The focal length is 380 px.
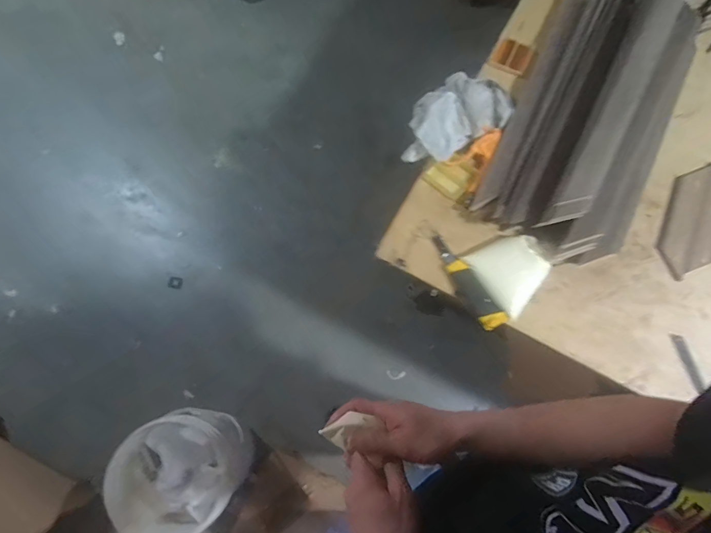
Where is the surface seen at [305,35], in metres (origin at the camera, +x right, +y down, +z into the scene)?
(-0.237, -1.108, 1.931)

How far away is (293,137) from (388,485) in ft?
5.173

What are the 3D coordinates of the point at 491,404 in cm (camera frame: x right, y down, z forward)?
(45.8, 46.7, 124.1)

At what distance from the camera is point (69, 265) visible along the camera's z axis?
5.046ft

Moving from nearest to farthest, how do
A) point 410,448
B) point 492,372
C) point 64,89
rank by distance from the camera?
point 410,448, point 492,372, point 64,89

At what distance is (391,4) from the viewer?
1.958 m

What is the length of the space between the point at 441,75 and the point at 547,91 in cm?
142.8

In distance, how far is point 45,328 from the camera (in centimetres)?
145.8

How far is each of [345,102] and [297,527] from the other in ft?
5.308

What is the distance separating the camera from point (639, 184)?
668 mm

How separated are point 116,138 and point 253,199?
2.199 feet

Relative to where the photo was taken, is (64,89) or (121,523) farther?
(64,89)

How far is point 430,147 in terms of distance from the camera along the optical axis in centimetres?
68.5

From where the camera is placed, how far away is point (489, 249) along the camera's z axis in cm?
62.9

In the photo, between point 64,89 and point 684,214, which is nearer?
point 684,214

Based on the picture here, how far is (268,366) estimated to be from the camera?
1336mm

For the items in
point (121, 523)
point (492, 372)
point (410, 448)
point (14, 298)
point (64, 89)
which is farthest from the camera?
point (64, 89)

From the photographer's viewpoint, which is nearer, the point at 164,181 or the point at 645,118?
the point at 645,118

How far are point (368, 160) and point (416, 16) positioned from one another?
86.7 cm

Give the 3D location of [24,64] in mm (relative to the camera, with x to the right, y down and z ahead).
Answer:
(-1442, -877, 1759)

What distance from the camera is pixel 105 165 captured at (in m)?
1.684

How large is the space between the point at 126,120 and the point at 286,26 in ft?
2.804

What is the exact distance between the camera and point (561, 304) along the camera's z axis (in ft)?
2.061
